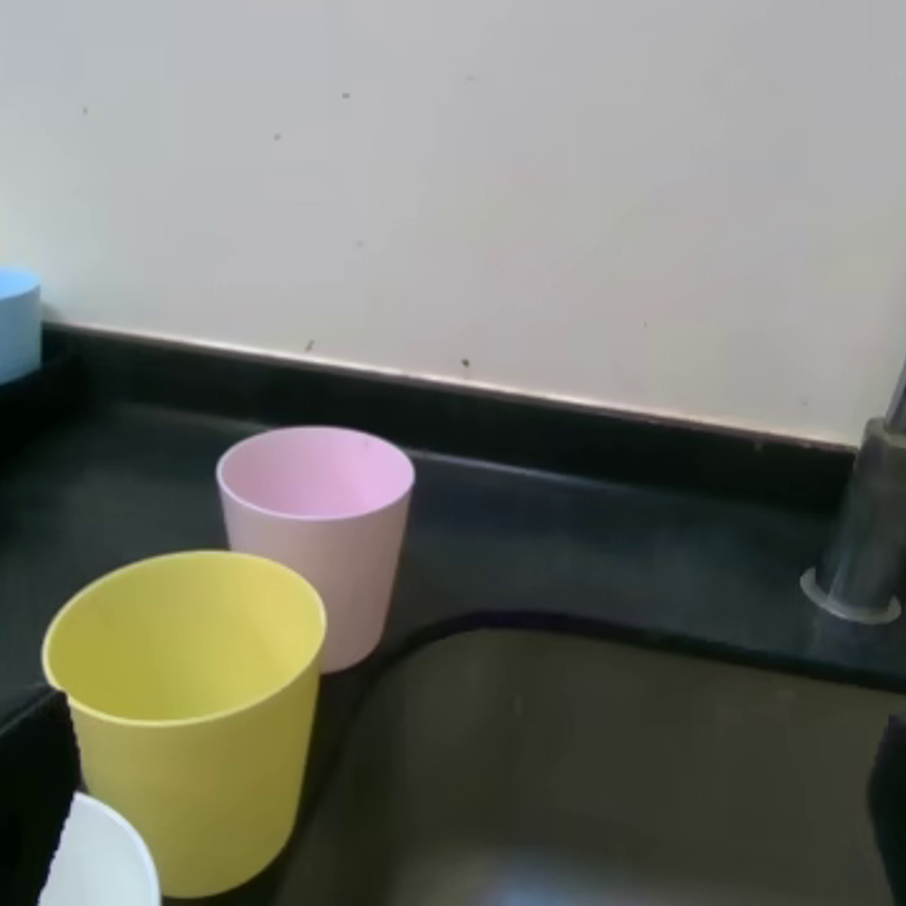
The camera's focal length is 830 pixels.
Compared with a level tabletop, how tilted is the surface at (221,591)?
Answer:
About 72°
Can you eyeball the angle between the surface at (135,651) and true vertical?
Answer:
About 15°
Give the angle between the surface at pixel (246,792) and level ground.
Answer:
About 85°
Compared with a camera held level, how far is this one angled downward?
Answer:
About 27°
